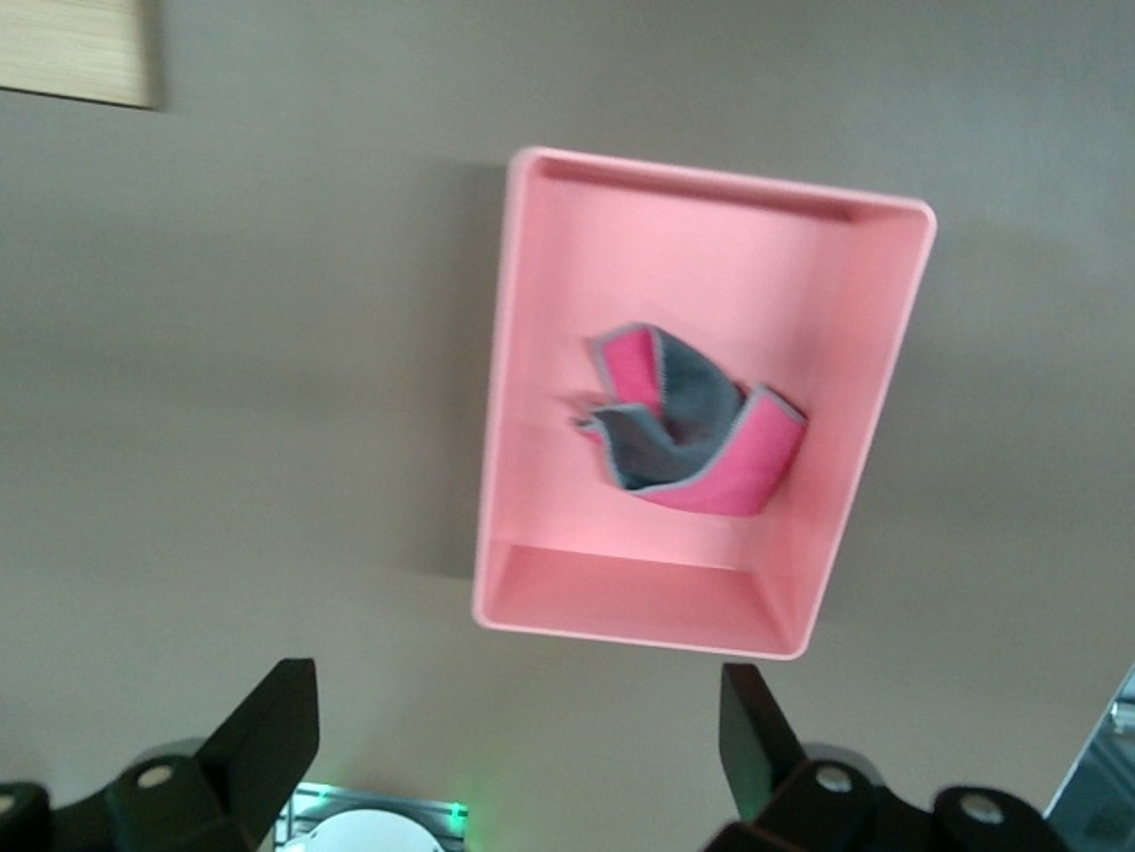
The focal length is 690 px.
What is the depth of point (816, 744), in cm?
66.5
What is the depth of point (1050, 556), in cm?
58.5
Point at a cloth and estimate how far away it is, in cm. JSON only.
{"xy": [683, 426], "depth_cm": 52.3}
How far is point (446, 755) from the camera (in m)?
0.675
